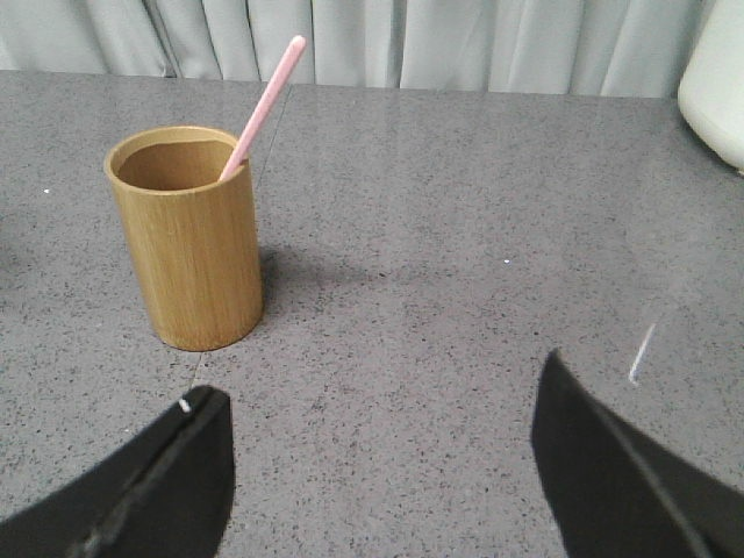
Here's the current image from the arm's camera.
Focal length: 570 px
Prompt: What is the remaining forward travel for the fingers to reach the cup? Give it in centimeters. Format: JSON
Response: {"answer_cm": 21.7}

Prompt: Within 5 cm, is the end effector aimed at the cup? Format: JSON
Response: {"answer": false}

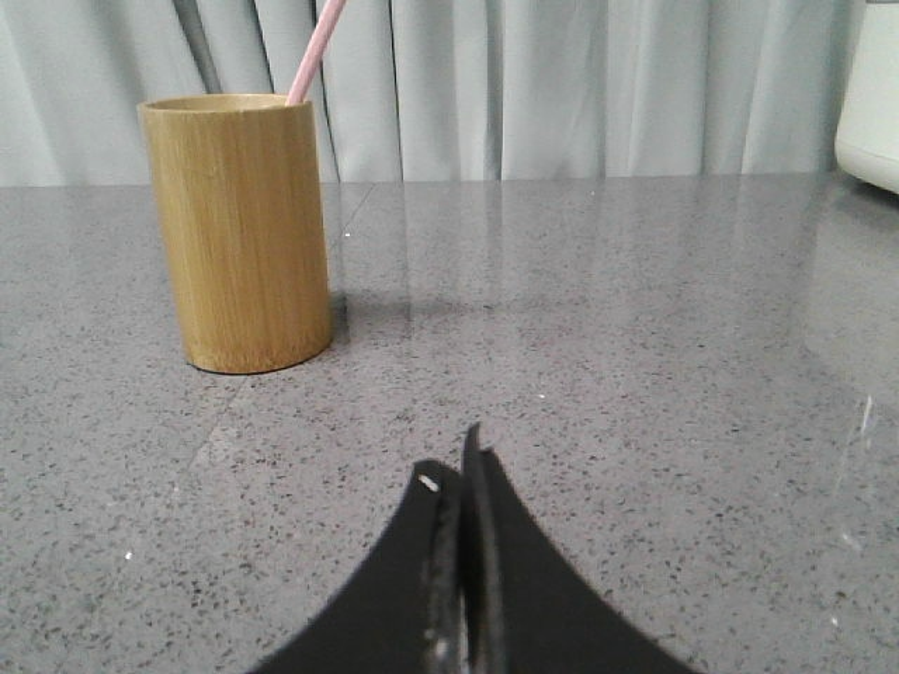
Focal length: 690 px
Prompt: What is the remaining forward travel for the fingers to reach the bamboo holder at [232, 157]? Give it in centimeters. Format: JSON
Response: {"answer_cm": 22.1}

